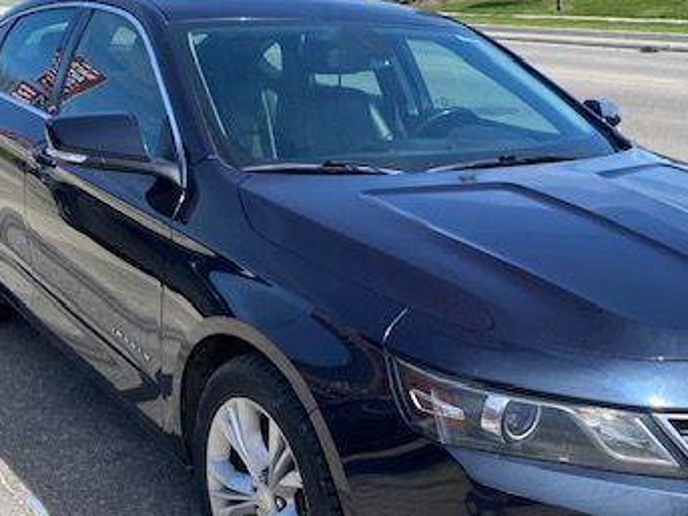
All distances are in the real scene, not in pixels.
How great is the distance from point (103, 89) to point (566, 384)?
2.33 m

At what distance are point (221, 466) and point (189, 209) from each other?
28.5 inches

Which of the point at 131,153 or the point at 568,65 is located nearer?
the point at 131,153

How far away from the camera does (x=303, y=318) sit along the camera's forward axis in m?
2.56

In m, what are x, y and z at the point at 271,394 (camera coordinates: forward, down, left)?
(2.64, 0.33, 0.17)

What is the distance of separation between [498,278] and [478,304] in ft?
0.43

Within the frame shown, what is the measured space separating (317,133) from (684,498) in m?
1.76

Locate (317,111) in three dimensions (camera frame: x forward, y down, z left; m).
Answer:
(3.55, -0.47, 0.08)

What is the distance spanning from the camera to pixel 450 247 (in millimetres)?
2606

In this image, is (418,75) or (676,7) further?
(676,7)

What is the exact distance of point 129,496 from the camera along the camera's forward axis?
3657mm

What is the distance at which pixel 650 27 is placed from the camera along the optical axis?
94.7 ft

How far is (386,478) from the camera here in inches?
91.3

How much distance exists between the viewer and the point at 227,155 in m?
3.20

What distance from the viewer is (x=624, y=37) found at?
2603 centimetres

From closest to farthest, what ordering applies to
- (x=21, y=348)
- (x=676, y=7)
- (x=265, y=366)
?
(x=265, y=366), (x=21, y=348), (x=676, y=7)

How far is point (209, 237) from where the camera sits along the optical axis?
297cm

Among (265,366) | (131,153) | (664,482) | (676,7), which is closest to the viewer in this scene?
(664,482)

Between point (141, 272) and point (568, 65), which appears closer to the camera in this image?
point (141, 272)

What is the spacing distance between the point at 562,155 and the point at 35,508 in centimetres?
209

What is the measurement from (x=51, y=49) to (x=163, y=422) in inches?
75.2

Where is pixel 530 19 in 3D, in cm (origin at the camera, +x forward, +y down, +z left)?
(3299, -723, -567)

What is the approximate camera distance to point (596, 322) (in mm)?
2298
